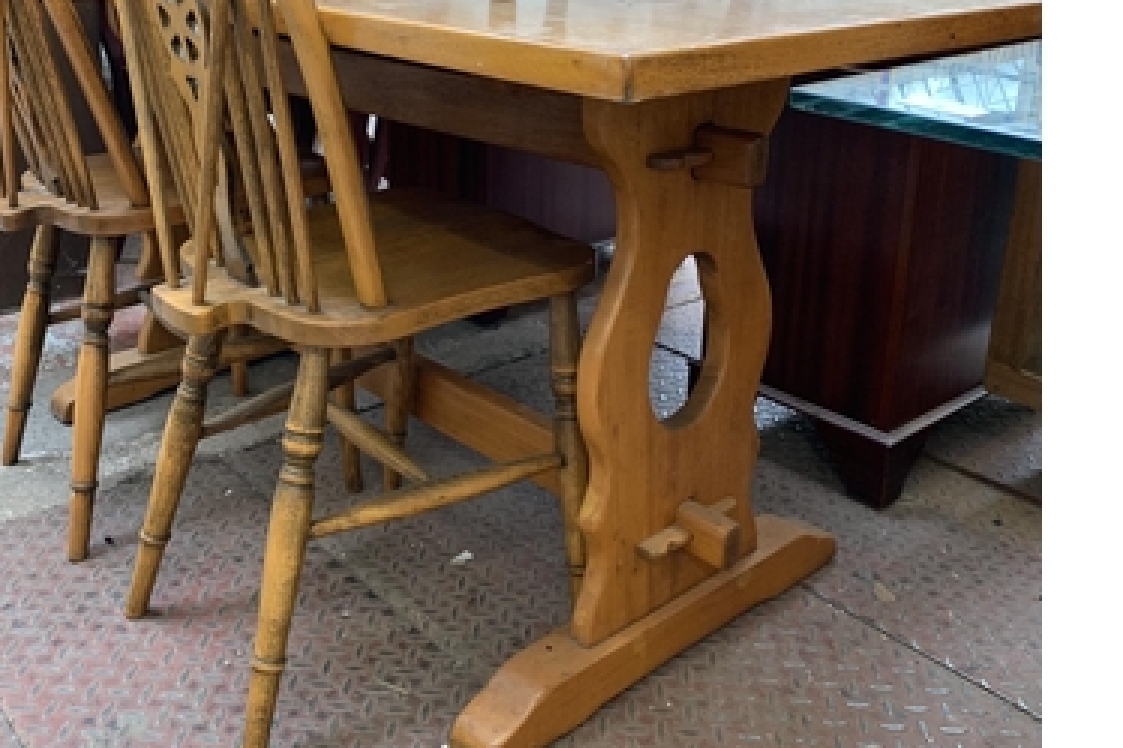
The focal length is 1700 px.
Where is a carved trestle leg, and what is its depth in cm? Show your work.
Pixel: (644, 455)
Edges: (584, 719), (728, 94)
Size in the image = √((728 − 584)² + (719 − 94)²) = 641 px
Real size ≈ 75.6 cm
Distance from the camera = focal length × real size ÷ size in the image = 1700 × 75.6 ÷ 641 = 200.5 cm
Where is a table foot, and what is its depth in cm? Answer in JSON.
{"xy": [623, 653], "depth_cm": 201.4}
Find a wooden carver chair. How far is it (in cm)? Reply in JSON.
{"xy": [286, 235], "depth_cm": 187.2}
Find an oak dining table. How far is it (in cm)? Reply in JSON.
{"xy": [674, 205], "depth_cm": 194.0}
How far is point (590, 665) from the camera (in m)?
1.978
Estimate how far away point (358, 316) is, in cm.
185.1
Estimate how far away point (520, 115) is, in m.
2.151
